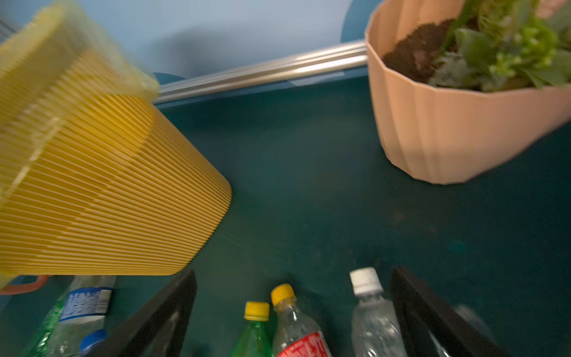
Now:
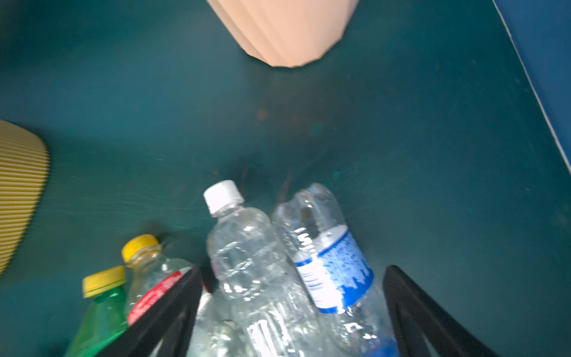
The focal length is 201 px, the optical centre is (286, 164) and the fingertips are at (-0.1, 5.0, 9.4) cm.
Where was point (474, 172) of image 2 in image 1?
out of view
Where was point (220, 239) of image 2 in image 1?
[363, 322]
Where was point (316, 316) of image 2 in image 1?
out of view
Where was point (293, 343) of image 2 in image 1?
out of view
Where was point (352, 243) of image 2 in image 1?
out of view
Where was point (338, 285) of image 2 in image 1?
out of view
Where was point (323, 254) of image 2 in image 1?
out of view
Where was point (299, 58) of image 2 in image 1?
[445, 179]
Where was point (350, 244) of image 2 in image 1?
out of view
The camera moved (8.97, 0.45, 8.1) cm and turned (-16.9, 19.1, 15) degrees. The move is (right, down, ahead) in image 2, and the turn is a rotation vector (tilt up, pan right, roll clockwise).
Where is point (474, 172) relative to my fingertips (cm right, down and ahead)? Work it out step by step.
Same point in image 1: out of view, so can't triangulate
Estimated depth: about 21.0 cm
Right of the camera = (x - centre x) * depth / focal length = (474 - 286) * 21.0 / 201 = 19.6 cm
Down from the camera = (y - centre y) * depth / focal length = (172 - 164) * 21.0 / 201 = 0.8 cm
From the fingertips = (right, down, depth) - fingertips = (19.6, 0.8, 21.0) - (-0.1, 5.0, 9.4) = (19.7, -4.2, 11.6) cm
Would closing now pinch that exact spot? no
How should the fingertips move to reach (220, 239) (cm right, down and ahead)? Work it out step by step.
Same point in image 1: (363, 322)
Lens distortion: small
With the camera's turn undone = (363, 322) rotated by (16.9, -19.1, -15) degrees = (310, 223)
Disparity in x = 310 - 220 = 90 px
Pixels from centre = 310 - 286 = 24 px
Depth = (focal length * move right - pixels from centre * move ahead) / disparity = (201 * 8.97 - 24 * 8.1) / 90 = (1802.97 - 194.4) / 90 = 1608.57 / 90 = 17.9 cm
Right of the camera: about -5.9 cm
Down from the camera: about 6.3 cm
From the fingertips = (right, down, depth) - fingertips = (-5.9, 6.3, 17.9) - (-0.1, 5.0, 9.4) = (-5.8, 1.3, 8.5) cm
Would closing now pinch that exact spot? no
